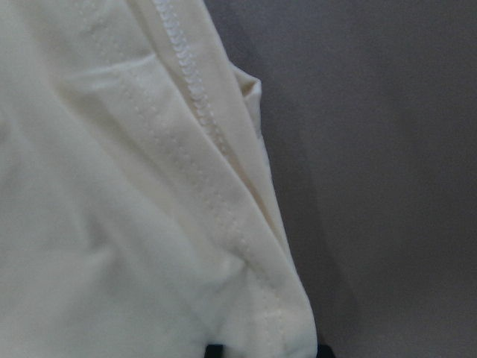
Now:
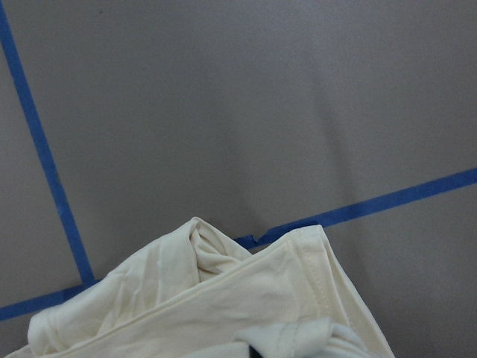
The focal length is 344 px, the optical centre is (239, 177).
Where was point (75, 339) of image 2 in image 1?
out of view
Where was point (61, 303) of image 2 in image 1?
out of view
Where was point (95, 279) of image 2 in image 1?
out of view
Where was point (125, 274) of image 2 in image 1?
out of view
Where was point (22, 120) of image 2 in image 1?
out of view
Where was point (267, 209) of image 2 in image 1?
out of view
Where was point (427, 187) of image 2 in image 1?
out of view
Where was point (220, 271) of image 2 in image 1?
out of view
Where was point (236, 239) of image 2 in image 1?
out of view
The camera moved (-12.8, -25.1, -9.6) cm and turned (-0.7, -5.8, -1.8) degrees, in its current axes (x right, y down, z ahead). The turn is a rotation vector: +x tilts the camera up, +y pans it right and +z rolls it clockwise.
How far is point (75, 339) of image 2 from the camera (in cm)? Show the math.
Same point in image 1: out of view, so can't triangulate
Depth by eye: about 24.3 cm
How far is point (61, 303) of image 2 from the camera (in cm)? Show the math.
Same point in image 1: out of view, so can't triangulate
Depth by eye: about 25.6 cm
